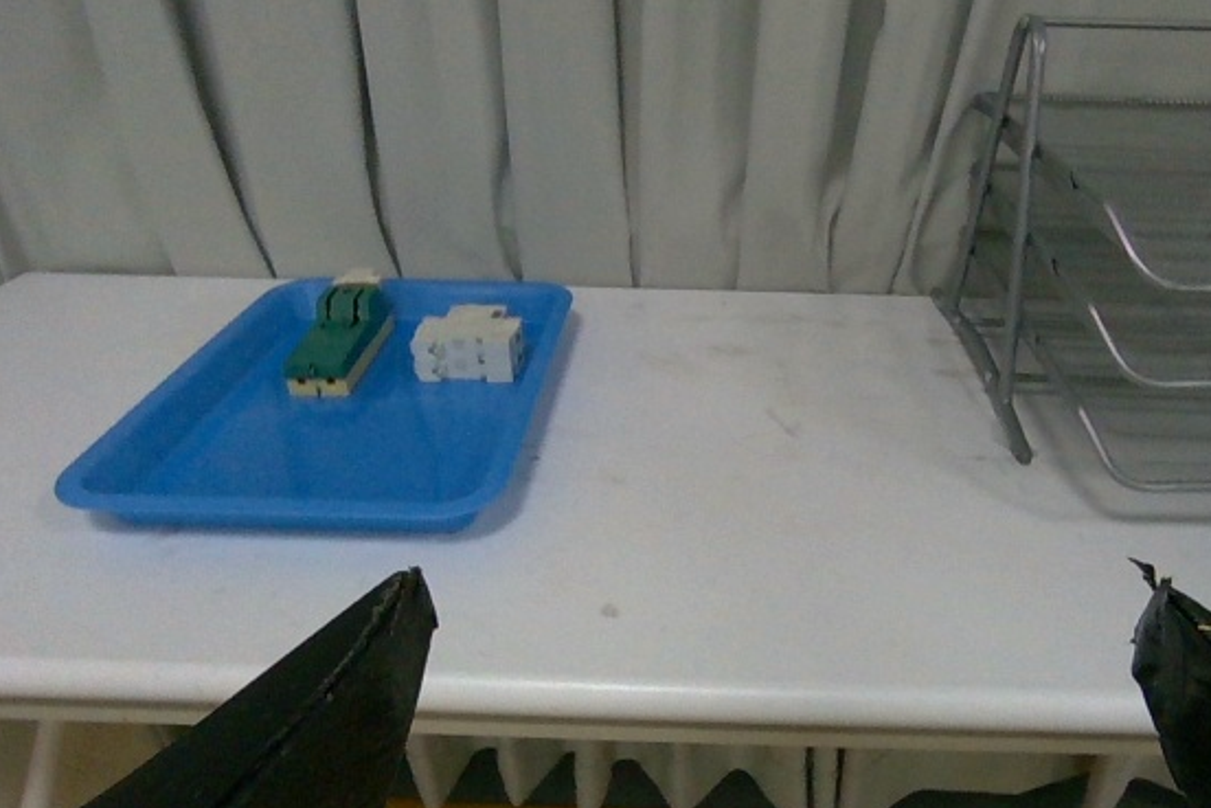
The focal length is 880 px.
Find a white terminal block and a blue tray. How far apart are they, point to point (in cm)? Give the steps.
White terminal block: at (468, 343), depth ≈ 64.5 cm
Blue tray: at (220, 446), depth ≈ 58.5 cm
Offset across the image ≈ 16.8 cm
Depth offset = 64.5 − 58.5 = 6.0 cm
Total distance = √(offset across the image² + depth offset²) = √(16.8² + 6.0²) = 17.8 cm
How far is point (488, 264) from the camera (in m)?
0.77
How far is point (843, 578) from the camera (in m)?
0.48
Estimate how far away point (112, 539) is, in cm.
50.4
